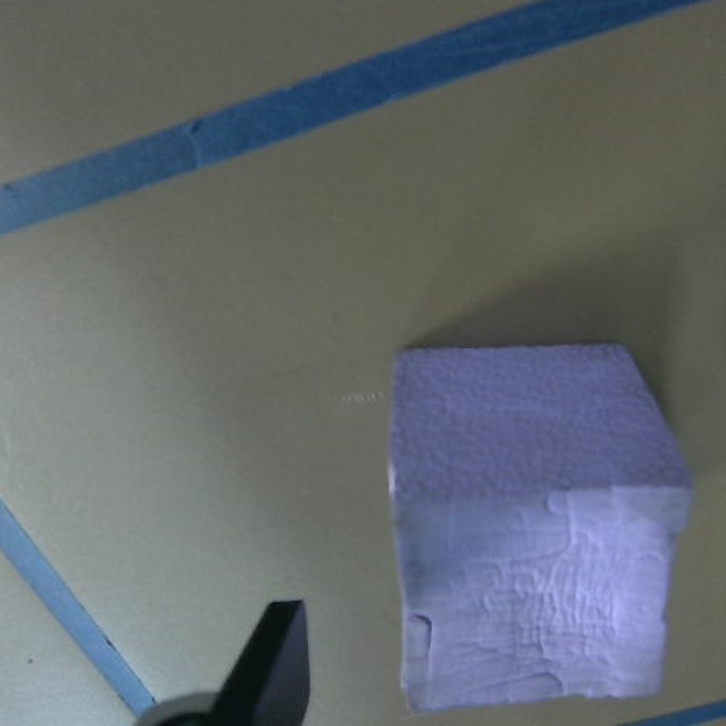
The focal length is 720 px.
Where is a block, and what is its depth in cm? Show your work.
Position in the image: (533, 525)
Endpoints: (395, 532), (687, 514)
Apparent span = √((687 − 395)² + (532 − 514)²) = 293 px
Actual span ≈ 5.6 cm
Distance = focal length × actual span / apparent span = 720 × 5.6 / 293 = 13.8 cm
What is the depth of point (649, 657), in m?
0.156
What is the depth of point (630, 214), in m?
0.174
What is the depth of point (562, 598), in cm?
14.7
